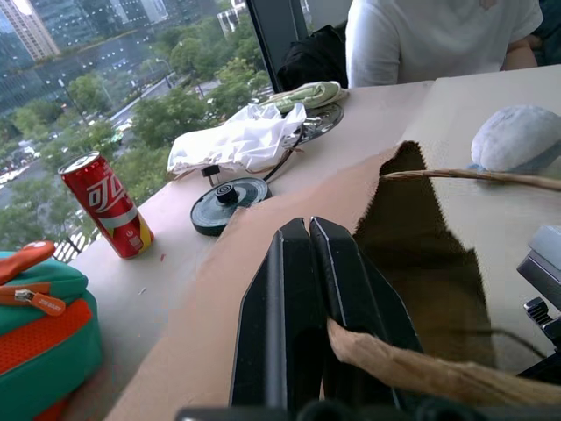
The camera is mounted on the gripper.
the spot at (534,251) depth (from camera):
0.154 meters
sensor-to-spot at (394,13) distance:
0.749 meters
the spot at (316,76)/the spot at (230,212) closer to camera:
the spot at (230,212)
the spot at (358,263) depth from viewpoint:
0.069 meters
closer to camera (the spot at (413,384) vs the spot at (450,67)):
the spot at (413,384)
